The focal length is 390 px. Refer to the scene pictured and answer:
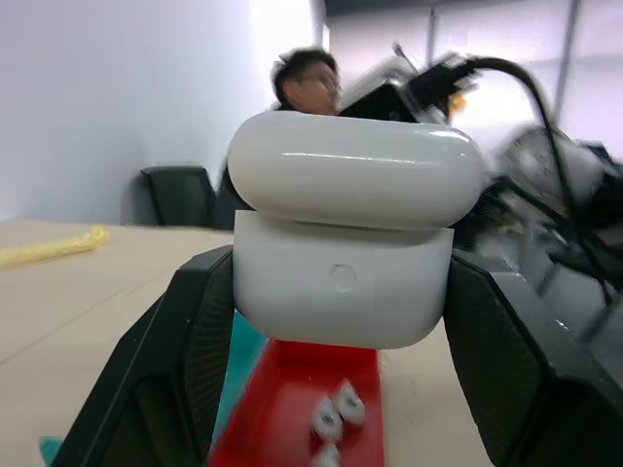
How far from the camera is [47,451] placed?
205 millimetres

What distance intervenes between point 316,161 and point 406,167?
0.018 metres

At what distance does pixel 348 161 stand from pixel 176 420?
0.056 meters

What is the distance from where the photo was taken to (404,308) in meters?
0.086

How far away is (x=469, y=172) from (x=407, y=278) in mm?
26

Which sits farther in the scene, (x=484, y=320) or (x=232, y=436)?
(x=232, y=436)

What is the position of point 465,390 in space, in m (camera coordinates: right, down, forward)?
(0.032, 0.033, 0.080)

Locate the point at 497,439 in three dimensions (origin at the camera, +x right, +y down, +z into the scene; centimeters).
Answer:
(3.4, 3.7, 6.8)

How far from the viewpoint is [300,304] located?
8.8 centimetres

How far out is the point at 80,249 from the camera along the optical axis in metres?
0.584

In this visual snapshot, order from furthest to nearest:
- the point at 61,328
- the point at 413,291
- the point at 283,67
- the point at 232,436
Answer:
the point at 283,67, the point at 61,328, the point at 232,436, the point at 413,291

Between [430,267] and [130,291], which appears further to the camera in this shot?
[130,291]

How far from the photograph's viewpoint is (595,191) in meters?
0.255

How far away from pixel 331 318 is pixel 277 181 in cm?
3.4

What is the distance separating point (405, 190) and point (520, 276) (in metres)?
0.029

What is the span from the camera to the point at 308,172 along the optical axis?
0.077 m

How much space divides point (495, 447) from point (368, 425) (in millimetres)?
192

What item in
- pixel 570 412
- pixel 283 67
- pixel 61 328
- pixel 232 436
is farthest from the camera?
pixel 283 67

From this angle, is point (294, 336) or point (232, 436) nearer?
point (294, 336)

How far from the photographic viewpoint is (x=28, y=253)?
0.537 metres

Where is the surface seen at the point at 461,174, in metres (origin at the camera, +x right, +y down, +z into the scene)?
(0.030, -0.012, 0.077)

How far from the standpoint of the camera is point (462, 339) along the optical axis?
83mm

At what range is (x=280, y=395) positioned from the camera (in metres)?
0.272
